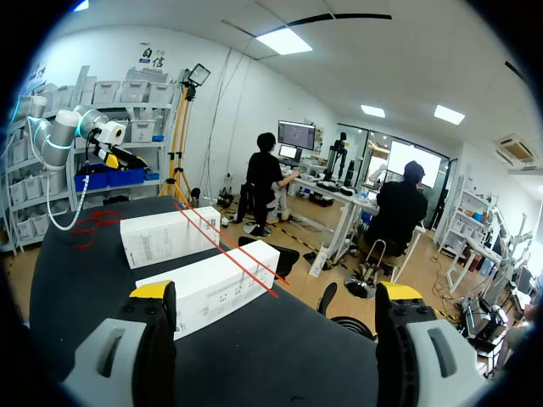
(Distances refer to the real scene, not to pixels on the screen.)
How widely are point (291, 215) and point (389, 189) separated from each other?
5.246 feet

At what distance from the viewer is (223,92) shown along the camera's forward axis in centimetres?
230.1

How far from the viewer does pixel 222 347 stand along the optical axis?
229 millimetres

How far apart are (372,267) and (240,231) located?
154.9cm

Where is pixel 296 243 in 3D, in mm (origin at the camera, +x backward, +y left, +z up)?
(-2155, -249, -444)

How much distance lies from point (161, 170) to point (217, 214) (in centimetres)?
204.5

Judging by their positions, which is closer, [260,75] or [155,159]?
[155,159]

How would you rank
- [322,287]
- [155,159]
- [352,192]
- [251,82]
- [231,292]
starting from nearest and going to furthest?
[231,292], [322,287], [352,192], [155,159], [251,82]

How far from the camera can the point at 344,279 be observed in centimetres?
163.5

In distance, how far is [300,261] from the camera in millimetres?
1837

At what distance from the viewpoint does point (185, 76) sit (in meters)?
1.282

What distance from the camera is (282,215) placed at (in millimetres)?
2470

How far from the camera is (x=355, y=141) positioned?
5.279 metres

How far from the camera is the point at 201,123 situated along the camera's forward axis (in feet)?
7.445

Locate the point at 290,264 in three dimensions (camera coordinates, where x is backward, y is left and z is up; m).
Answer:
(-0.881, -0.074, -0.294)

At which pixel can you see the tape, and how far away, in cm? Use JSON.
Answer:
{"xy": [230, 253], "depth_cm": 32.9}

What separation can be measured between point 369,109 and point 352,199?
138.50 inches
